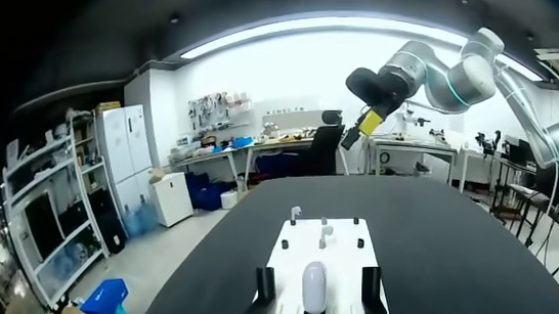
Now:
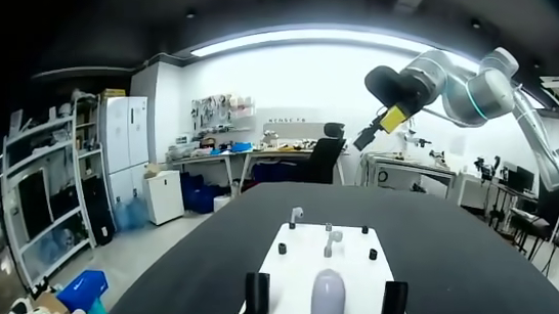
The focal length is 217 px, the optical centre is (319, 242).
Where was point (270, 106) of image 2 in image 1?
[267, 99]
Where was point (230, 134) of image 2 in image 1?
[230, 130]
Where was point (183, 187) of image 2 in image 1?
[190, 187]
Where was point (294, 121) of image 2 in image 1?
[292, 110]
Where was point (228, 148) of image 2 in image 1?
[230, 145]
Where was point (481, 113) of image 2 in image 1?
[462, 100]
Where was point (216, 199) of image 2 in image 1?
[223, 195]
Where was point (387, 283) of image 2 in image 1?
[364, 268]
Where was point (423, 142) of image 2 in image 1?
[422, 121]
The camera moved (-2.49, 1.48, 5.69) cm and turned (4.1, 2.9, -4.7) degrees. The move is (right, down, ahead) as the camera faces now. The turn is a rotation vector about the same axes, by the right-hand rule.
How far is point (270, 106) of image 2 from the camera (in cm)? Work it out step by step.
Same point in image 1: (267, 99)
Lens distortion: too large to triangulate
Depth ≈ 263.4 cm
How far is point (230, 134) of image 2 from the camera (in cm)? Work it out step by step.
Same point in image 1: (230, 130)
Lens distortion: too large to triangulate
Depth ≈ 281.3 cm
